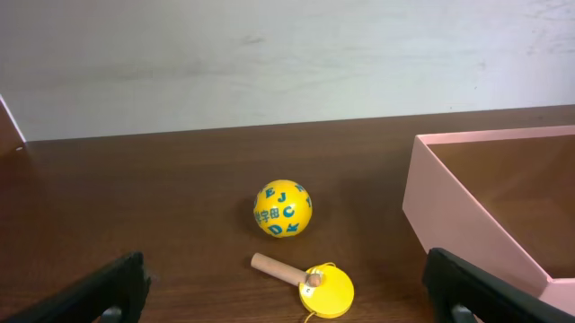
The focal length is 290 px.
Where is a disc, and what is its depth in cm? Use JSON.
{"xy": [326, 299], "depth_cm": 25.6}
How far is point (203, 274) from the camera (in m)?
0.299
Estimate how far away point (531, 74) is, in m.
0.593
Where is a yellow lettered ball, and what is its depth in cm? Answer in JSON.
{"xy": [282, 205], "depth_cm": 32.0}
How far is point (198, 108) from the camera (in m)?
0.595
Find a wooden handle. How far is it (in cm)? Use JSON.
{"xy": [294, 276], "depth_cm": 27.4}
